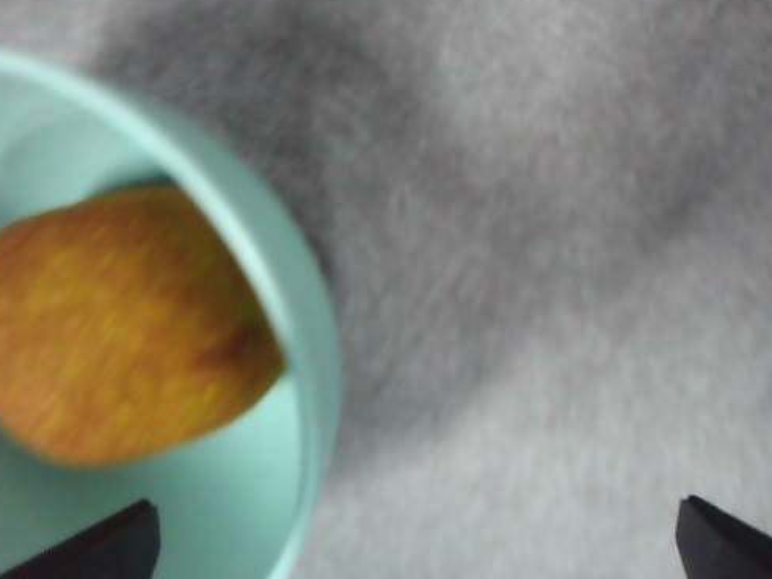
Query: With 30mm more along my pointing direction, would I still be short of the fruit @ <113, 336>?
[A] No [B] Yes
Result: [A]
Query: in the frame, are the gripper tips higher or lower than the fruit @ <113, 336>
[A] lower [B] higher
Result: [A]
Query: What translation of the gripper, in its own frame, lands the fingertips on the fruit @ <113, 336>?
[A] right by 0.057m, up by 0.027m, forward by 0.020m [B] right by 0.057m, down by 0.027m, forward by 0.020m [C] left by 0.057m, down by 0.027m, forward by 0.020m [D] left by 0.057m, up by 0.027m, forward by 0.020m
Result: [D]
